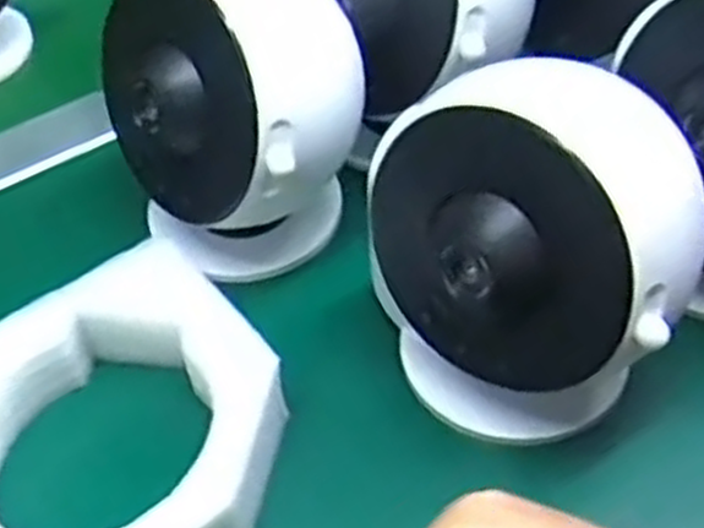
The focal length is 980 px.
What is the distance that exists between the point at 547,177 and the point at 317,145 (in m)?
0.120

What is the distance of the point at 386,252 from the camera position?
33.8cm

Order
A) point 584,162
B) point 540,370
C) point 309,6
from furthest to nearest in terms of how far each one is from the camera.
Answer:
point 309,6 → point 540,370 → point 584,162

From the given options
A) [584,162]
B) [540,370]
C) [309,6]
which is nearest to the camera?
[584,162]

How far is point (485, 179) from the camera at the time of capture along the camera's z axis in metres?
0.302

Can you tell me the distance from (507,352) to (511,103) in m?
0.082

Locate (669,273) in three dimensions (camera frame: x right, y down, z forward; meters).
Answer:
(0.093, 0.003, 0.291)

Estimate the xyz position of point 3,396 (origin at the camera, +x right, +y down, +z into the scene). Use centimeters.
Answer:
(-12.7, 4.8, 35.1)

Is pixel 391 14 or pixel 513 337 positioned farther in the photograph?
pixel 391 14

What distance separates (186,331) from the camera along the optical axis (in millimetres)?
349

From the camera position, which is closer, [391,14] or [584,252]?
[584,252]

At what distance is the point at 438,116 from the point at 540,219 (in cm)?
4.5

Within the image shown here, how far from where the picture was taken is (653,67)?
1.179 ft

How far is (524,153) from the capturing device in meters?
0.290

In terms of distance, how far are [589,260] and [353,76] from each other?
0.465 ft

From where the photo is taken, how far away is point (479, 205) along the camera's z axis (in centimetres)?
30.7

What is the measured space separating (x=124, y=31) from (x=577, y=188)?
195 mm

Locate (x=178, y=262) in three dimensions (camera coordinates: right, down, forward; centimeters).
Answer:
(-6.6, 0.0, 36.8)

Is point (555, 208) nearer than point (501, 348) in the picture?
Yes

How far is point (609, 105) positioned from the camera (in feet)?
0.988

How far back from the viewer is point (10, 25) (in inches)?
21.59

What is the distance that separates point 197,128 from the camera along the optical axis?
36.3 cm
